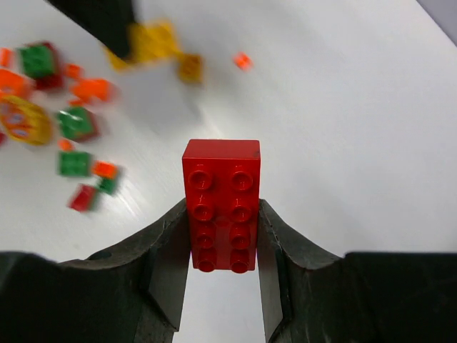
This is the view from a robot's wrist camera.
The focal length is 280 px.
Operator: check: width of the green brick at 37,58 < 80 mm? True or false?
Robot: true
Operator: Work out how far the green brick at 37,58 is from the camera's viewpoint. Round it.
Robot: about 34 cm
